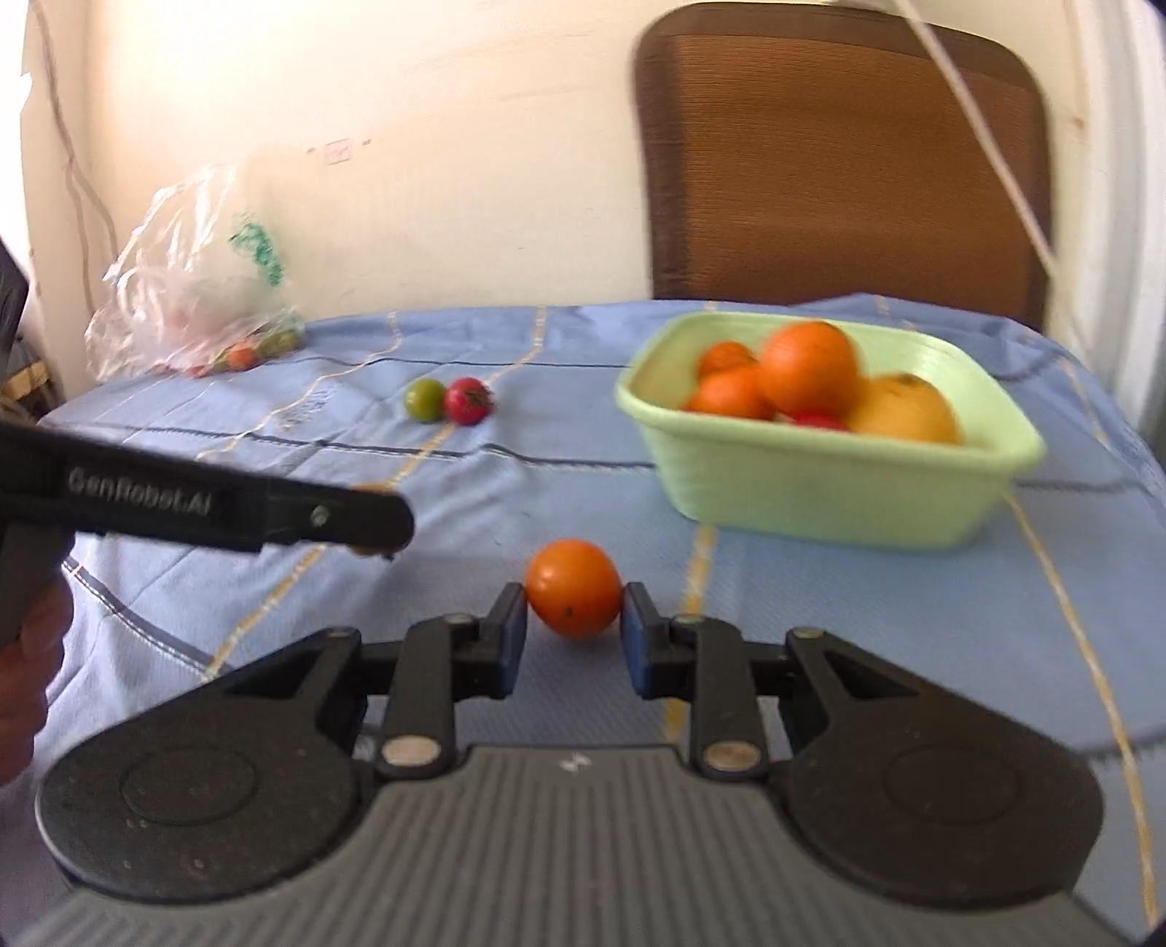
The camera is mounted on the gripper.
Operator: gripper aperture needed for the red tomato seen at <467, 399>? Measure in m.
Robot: 0.028m.
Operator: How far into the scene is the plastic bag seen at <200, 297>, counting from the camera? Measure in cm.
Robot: 45.7cm.
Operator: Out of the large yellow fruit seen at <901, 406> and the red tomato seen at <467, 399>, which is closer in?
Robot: The large yellow fruit.
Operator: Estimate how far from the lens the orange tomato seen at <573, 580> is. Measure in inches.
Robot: 5.1in.
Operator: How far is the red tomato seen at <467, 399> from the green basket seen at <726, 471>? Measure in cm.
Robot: 16.8cm.
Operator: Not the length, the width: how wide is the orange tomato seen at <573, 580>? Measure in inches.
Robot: 0.9in.
